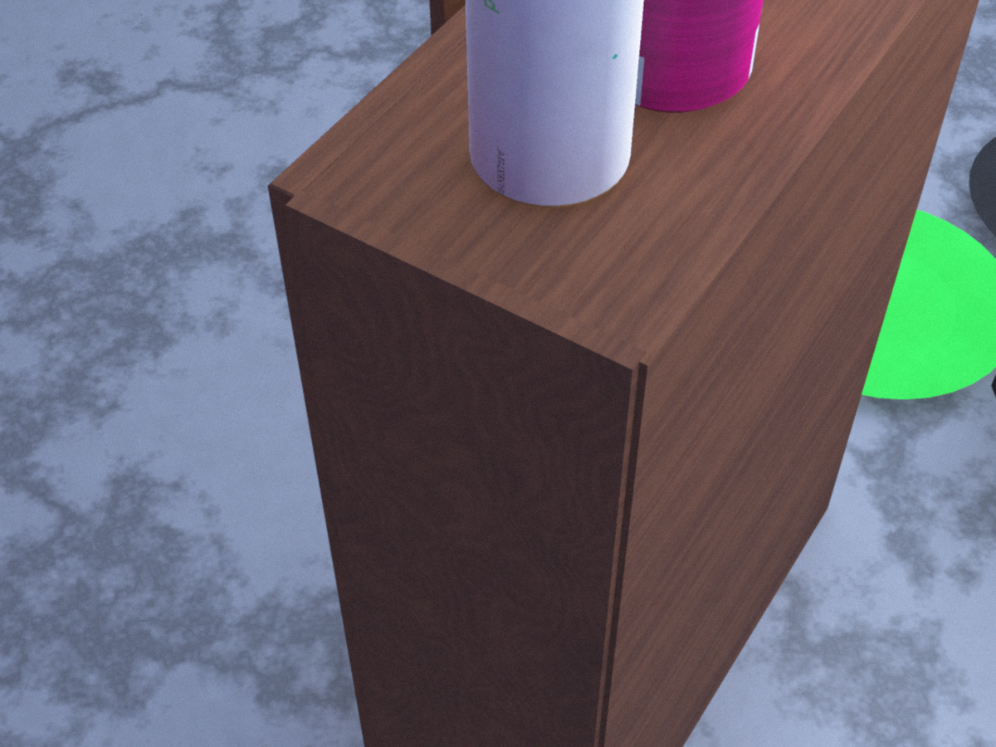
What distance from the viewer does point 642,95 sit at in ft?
1.991

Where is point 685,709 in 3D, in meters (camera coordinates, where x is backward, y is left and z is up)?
(-0.957, -0.124, -0.222)

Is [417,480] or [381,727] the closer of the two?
[417,480]

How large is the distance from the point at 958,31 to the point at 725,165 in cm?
24.8

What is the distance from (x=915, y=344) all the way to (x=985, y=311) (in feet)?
0.240

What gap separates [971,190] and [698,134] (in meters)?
0.844

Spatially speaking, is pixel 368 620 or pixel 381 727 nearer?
pixel 368 620

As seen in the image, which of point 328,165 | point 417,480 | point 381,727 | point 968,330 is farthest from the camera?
point 968,330

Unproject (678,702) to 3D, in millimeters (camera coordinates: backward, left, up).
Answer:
(-921, -115, -210)

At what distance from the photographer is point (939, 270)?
4.310 feet

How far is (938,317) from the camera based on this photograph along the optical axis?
4.195ft

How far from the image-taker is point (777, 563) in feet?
3.412

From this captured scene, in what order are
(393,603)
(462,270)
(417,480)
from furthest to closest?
1. (393,603)
2. (417,480)
3. (462,270)

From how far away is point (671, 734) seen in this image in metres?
0.952

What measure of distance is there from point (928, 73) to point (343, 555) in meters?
0.399

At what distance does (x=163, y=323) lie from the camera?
4.214 feet

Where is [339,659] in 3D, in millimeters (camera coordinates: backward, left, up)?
(-1069, 118, -212)

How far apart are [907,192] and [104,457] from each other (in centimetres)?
68.2

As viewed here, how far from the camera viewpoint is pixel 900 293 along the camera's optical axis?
1.297 metres

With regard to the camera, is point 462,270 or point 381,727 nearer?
point 462,270

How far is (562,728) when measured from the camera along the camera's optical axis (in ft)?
2.525

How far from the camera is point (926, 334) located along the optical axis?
1265mm

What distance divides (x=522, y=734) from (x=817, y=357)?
27.0 cm
